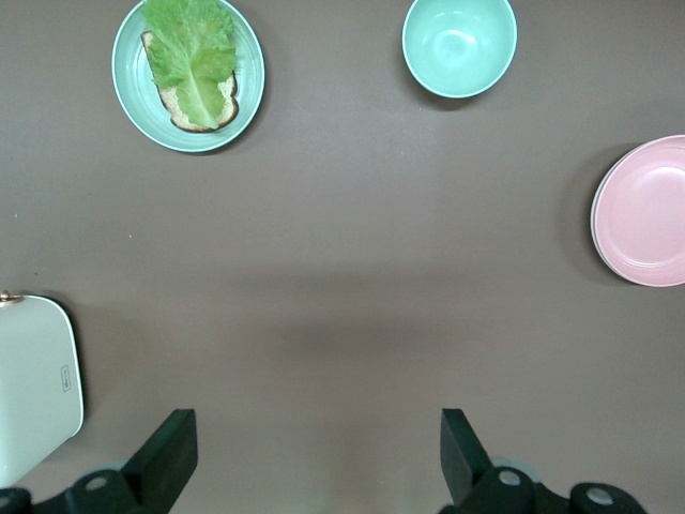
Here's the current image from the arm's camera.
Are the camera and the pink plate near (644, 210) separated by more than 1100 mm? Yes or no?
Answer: no
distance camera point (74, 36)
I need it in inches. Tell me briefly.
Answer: Seen from the camera, point (74, 36) lies at a depth of 21.6 in.
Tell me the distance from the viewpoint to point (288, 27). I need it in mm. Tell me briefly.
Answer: Along the camera's viewing axis, point (288, 27) is 537 mm out.
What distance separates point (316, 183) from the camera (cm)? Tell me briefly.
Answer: Looking through the camera, point (316, 183) is about 57.2 cm away.
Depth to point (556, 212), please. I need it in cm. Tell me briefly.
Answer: In camera coordinates, point (556, 212) has a depth of 56.7 cm.
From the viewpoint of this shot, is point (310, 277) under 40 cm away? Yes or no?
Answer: no
